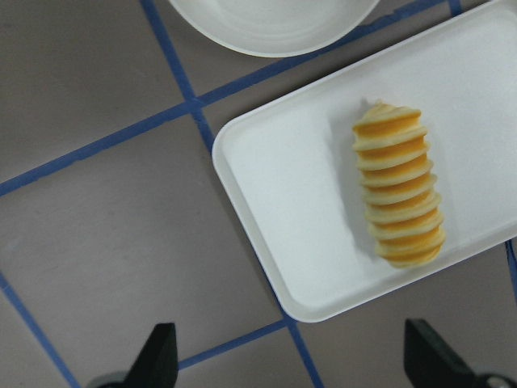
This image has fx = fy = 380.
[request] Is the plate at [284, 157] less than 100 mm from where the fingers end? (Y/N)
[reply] N
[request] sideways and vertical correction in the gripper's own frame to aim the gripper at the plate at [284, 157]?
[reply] 10 mm right, 70 mm up
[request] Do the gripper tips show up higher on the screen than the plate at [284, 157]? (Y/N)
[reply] N
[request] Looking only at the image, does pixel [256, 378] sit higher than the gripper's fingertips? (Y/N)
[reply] N
